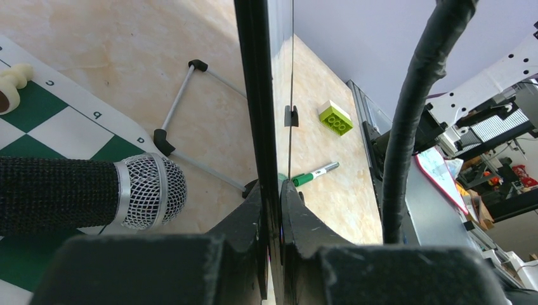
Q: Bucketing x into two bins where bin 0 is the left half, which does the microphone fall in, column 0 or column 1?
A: column 0
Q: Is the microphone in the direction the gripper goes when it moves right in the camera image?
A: no
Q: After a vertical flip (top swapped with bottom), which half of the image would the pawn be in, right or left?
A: left
